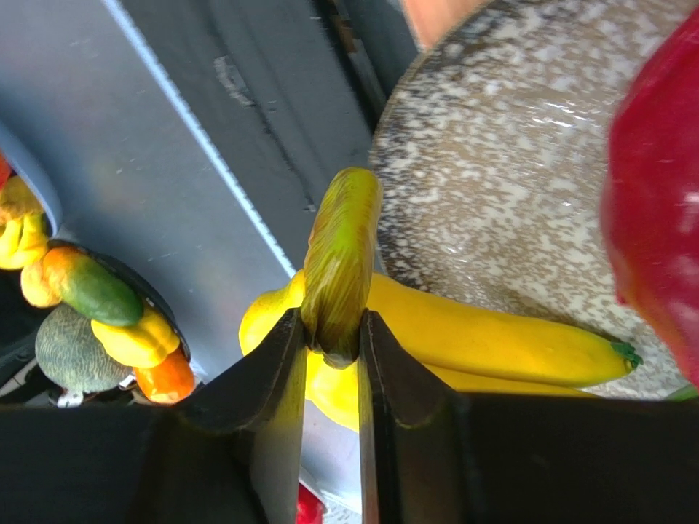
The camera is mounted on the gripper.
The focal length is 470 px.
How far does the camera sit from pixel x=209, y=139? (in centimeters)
Around 29 centimeters
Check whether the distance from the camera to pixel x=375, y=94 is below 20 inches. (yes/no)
Yes
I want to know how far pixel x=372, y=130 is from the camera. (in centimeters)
Around 23 centimeters
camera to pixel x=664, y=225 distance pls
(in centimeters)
Around 10 centimeters
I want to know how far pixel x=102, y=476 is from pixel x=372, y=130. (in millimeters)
Around 219 millimeters
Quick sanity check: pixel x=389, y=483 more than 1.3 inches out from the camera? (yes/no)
Yes
